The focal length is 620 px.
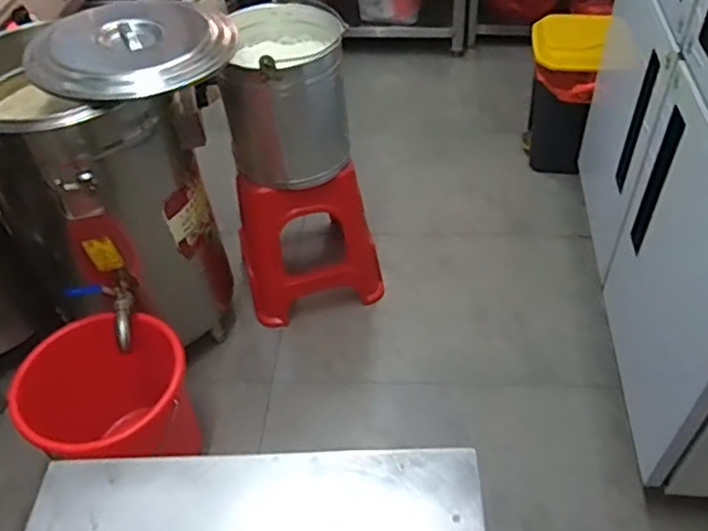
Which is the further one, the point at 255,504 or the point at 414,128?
the point at 414,128

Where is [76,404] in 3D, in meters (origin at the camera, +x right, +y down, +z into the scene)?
(-0.580, 0.297, 1.354)

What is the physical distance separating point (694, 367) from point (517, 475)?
0.54m

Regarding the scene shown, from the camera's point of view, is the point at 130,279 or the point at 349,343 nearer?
the point at 130,279

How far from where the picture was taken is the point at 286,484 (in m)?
0.70

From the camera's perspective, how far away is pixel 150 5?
1.34 m

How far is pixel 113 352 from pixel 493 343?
0.96m

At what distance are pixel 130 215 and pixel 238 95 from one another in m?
0.35

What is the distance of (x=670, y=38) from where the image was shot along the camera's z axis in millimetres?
1240

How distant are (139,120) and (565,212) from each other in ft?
4.18

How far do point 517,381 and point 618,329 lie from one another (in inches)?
12.32

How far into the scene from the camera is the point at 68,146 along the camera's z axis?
4.259ft

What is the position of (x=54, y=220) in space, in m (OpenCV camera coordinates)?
(-0.636, -0.091, 1.401)

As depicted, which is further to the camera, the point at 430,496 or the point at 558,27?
the point at 558,27

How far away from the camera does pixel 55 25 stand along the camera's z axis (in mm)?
1350

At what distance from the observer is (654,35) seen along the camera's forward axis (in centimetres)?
133.4

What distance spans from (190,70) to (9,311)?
0.79m

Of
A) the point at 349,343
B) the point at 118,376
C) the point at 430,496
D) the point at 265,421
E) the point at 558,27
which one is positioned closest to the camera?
the point at 430,496

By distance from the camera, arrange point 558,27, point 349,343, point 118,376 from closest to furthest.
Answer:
point 118,376 → point 349,343 → point 558,27

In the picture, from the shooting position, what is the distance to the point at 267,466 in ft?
2.35

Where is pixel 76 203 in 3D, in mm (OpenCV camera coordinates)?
(-551, -121, 1310)

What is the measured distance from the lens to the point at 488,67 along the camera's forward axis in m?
2.65

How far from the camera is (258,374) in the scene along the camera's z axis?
170.1 cm
